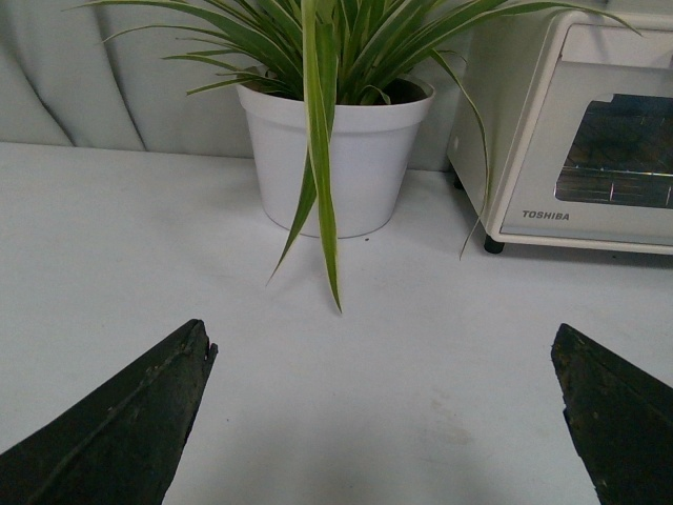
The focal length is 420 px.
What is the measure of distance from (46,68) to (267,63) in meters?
0.321

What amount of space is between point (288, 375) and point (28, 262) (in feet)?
0.844

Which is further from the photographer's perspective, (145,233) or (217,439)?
(145,233)

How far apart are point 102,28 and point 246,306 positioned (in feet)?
1.207

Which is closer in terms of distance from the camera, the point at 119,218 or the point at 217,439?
the point at 217,439

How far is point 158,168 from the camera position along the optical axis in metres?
0.521

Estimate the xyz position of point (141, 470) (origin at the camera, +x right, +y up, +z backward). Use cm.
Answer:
(-3.4, -3.7, -7.3)

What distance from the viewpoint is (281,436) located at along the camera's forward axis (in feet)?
0.758

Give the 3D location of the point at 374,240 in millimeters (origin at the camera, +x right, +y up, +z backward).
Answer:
(38, 18, -412)

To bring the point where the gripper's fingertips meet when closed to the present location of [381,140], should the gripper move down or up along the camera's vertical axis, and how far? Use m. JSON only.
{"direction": "up", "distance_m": 0.113}

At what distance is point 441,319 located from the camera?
319 mm

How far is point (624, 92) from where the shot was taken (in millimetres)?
286

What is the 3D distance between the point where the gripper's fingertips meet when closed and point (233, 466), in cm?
15.7

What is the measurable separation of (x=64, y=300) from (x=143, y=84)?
298 millimetres

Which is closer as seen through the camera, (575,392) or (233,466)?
(575,392)

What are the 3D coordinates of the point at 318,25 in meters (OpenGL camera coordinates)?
(-0.012, 0.154, -0.277)

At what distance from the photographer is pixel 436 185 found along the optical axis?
0.524 metres

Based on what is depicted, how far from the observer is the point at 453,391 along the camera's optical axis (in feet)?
0.858

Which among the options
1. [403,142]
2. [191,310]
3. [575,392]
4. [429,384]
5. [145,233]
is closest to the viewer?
[575,392]

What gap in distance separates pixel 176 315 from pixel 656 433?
0.295 metres

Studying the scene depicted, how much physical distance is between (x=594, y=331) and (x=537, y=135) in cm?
15.5

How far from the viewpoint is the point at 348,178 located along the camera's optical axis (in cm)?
35.6

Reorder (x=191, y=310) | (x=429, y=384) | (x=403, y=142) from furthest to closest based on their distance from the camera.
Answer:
(x=403, y=142) > (x=191, y=310) > (x=429, y=384)

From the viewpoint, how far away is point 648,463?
7.1cm

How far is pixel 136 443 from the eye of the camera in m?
0.070

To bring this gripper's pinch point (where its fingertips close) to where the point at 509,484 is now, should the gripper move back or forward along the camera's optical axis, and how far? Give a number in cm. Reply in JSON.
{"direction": "forward", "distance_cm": 11.1}

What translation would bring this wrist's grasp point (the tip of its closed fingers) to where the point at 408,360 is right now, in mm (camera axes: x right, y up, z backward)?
(39, -50, -181)
